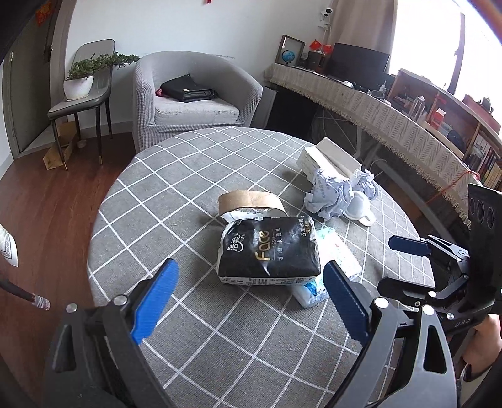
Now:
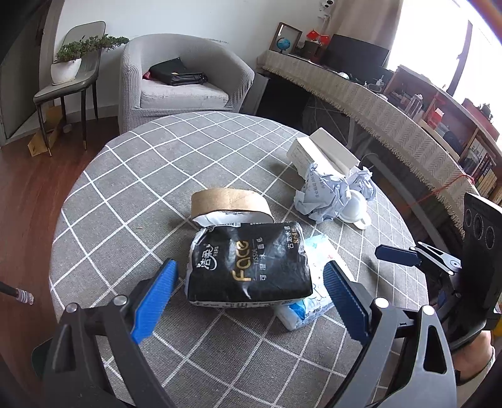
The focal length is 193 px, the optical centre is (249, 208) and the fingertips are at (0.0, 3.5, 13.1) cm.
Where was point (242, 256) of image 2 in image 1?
[264, 242]
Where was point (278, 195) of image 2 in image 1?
[290, 197]
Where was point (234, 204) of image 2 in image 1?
[254, 202]
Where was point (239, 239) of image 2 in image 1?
[262, 229]
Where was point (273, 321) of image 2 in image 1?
[290, 299]
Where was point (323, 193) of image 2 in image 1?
[328, 193]
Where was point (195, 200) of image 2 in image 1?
[222, 200]
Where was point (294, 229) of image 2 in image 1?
[307, 222]
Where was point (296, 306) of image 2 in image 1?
[309, 284]
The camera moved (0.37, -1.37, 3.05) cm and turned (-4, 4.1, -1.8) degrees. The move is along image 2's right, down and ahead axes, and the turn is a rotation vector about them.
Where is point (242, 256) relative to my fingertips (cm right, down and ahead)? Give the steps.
Same point in image 1: (264, 242)
Lens distortion: small
With the camera's turn undone = (264, 242) rotated by (4, -4.1, 1.8) degrees = (249, 228)
Disparity in y = 228 − 256 = -28 px
Pixels from centre = 228 − 208 = 20 px
Depth = (focal length × move down − pixels from centre × move ahead) / disparity = (193 × (-1.37) − 20 × 3.05) / (-28) = (-264.41 − 61) / (-28) = -325.41 / (-28) = 11.6 cm
Right of the camera = (x − centre x) × depth / focal length = (242 − 249) × 11.6 / 193 = -0.4 cm
Down from the camera = (y − centre y) × depth / focal length = (256 − 208) × 11.6 / 193 = 2.9 cm
From the fingertips = (right, down, depth) − fingertips = (-0.4, 2.9, 11.6) − (0.0, 3.5, 13.1) = (-0.4, -0.6, -1.5) cm
Between the fingers? yes
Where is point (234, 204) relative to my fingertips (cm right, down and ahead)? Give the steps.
Same point in image 1: (254, 202)
Lens distortion: small
With the camera's turn undone = (254, 202) rotated by (4, -4.1, 1.8) degrees = (241, 188)
Disparity in y = 188 − 204 = -16 px
Pixels from centre = 188 − 208 = -20 px
Depth = (focal length × move down − pixels from centre × move ahead) / disparity = (193 × (-1.37) − (-20) × 3.05) / (-16) = (-264.41 − (-61)) / (-16) = -203.41 / (-16) = 12.7 cm
Right of the camera = (x − centre x) × depth / focal length = (234 − 249) × 12.7 / 193 = -1.0 cm
Down from the camera = (y − centre y) × depth / focal length = (204 − 208) × 12.7 / 193 = -0.3 cm
From the fingertips = (right, down, depth) − fingertips = (-1.0, -0.3, 12.7) − (0.0, 3.5, 13.1) = (-1.0, -3.8, -0.4) cm
Between the fingers? no
